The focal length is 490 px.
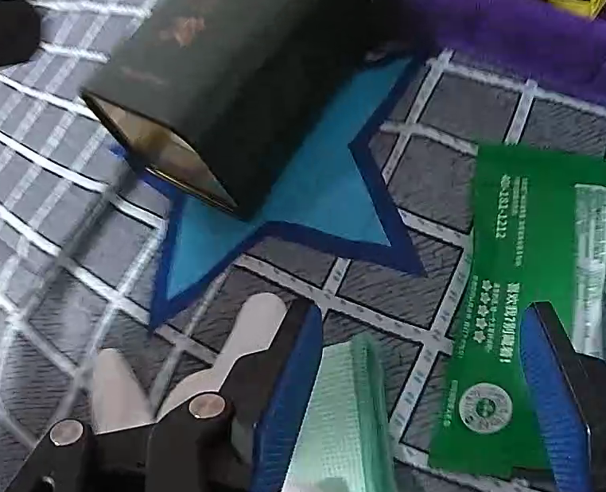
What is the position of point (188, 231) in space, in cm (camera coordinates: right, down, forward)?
(-5.1, -0.5, 21.1)

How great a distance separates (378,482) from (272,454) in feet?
0.229

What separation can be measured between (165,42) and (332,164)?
3.37 inches

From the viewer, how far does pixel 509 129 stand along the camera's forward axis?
7.23 inches

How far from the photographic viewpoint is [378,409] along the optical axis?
15.0 cm

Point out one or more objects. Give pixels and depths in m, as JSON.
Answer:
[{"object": "grey checked quilt", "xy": [13, 203], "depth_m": 0.258}, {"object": "purple towel", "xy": [569, 28], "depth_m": 0.157}, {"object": "green packet", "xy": [529, 267], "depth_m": 0.156}, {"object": "mint cloth", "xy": [350, 443], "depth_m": 0.143}, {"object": "dark green box", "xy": [246, 61], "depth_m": 0.163}]

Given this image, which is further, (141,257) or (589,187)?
(141,257)

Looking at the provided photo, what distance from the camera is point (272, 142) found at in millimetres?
191

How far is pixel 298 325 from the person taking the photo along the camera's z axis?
109 mm

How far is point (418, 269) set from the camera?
17.2 cm

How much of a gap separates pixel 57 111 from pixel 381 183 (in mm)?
224

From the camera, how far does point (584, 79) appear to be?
17.0cm

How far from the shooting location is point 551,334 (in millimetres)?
93

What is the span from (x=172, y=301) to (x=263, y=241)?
46mm

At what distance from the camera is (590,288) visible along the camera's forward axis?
14.5cm

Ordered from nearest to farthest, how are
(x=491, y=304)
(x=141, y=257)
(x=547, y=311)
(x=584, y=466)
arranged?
(x=584, y=466) < (x=547, y=311) < (x=491, y=304) < (x=141, y=257)

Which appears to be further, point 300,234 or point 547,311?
point 300,234

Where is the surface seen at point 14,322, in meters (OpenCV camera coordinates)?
(-0.138, 0.039, 0.201)
